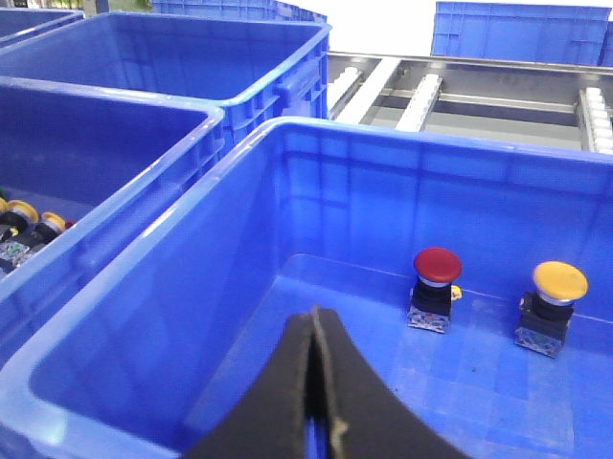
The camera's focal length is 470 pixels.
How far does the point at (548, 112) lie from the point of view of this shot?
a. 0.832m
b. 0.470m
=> a.
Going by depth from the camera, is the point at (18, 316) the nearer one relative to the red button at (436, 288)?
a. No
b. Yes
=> b.
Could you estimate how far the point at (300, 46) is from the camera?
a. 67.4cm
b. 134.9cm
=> a.
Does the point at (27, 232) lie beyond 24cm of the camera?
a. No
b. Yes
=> b.
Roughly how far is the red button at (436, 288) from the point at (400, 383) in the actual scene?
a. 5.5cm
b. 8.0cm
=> b.
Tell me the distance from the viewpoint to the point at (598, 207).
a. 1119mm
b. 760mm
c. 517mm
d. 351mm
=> d.
